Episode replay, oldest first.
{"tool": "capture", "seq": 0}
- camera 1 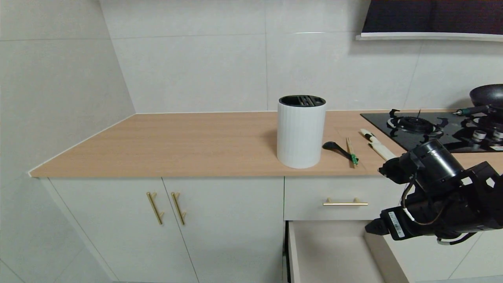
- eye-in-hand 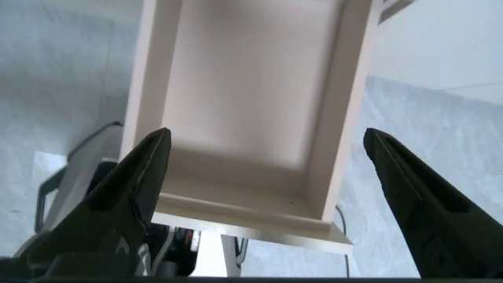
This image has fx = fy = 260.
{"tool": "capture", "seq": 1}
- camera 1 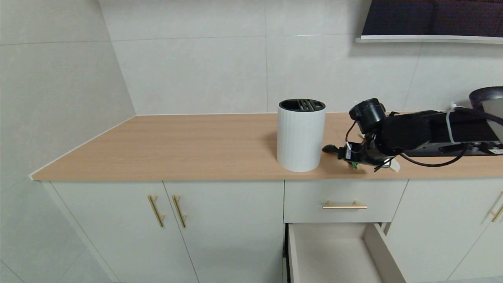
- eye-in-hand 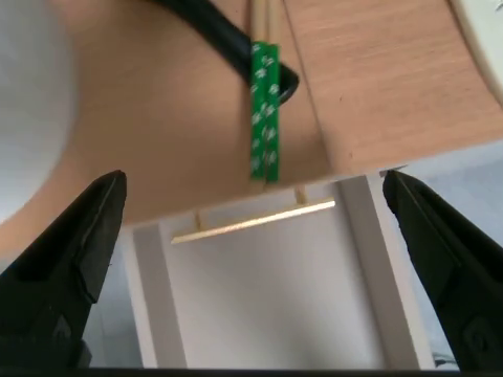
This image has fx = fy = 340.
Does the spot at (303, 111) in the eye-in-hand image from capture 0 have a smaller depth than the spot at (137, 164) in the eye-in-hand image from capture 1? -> no
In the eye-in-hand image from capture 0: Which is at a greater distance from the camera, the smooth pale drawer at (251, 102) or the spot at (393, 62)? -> the spot at (393, 62)
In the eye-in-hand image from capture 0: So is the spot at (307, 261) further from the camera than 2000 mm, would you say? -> no
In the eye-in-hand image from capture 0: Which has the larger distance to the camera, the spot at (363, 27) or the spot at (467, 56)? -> the spot at (467, 56)
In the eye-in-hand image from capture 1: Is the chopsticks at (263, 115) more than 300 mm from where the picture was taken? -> no
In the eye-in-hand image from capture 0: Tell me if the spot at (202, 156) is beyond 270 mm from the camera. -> yes
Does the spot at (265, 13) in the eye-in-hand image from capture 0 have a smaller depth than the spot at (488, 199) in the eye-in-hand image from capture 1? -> yes
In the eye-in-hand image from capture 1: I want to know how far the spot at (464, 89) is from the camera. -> approximately 205 mm
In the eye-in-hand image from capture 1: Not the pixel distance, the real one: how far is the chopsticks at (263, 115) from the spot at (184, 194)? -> approximately 65 mm
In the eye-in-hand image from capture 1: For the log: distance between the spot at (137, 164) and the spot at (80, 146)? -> approximately 39 mm
